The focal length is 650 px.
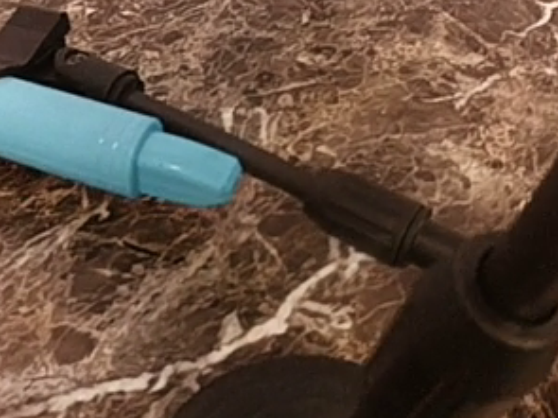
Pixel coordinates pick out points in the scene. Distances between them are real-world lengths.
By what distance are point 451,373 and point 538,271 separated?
0.92 inches

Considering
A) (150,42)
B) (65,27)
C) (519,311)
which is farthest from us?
(150,42)

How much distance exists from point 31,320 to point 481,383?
185mm

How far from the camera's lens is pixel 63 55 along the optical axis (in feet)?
0.891

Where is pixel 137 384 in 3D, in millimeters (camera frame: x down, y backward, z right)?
(62, -221, -50)

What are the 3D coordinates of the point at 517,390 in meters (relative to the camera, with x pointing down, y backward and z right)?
(0.028, -0.093, 0.037)

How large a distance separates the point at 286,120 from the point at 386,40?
0.094 m

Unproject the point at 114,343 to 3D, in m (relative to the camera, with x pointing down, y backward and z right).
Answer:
(0.049, -0.229, -0.060)

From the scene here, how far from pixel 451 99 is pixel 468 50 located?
0.168ft

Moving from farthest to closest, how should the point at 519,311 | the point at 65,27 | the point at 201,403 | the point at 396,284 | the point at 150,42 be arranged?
the point at 150,42 → the point at 65,27 → the point at 396,284 → the point at 201,403 → the point at 519,311

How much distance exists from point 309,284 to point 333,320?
18 millimetres

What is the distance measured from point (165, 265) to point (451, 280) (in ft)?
0.578

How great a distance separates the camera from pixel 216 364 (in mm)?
230

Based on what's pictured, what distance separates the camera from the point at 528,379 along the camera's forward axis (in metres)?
0.092

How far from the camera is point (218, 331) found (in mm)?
238

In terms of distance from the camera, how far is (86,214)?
0.857 feet

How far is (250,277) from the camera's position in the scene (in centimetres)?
25.5

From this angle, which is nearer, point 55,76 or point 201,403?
point 201,403

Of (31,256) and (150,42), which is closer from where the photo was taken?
(31,256)

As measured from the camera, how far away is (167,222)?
26.5 cm

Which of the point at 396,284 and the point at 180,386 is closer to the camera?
the point at 180,386

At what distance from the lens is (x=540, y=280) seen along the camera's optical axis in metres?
0.081

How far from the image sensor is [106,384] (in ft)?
0.718
